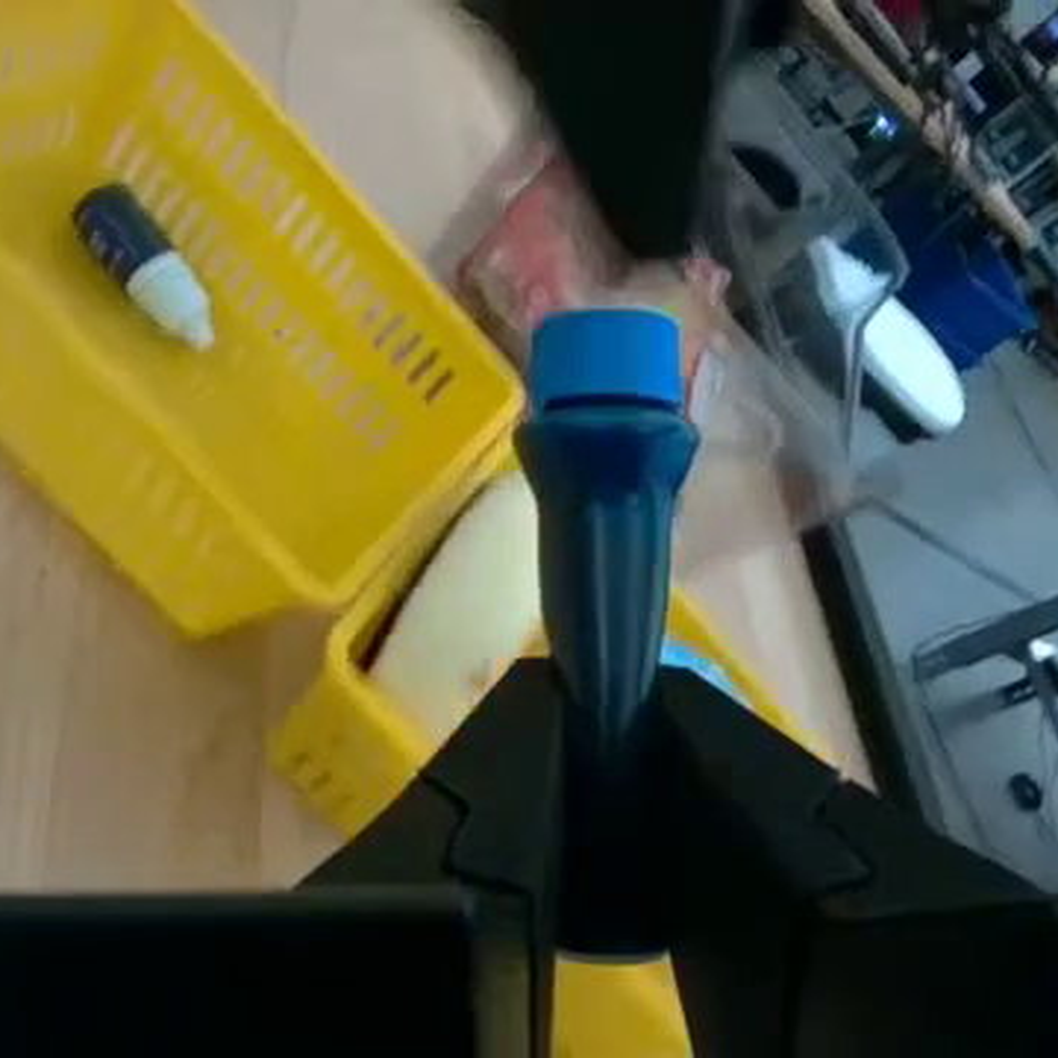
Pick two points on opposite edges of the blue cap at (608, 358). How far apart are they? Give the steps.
True size: about 1.5 cm
Edge pixels: (529, 360), (679, 357)
Size in the image = sqrt((679 - 529)^2 + (360 - 357)^2) = 150 px
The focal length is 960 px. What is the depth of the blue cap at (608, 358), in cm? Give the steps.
Distance = focal length * true size / size in the image = 960 * 1.5 / 150 = 9.6 cm
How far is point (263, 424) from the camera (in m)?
0.276
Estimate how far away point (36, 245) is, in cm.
24.9
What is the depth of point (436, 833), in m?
0.066
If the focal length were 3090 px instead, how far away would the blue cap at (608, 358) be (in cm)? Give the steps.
Distance = focal length * true size / size in the image = 3090 * 1.5 / 150 = 30.9 cm
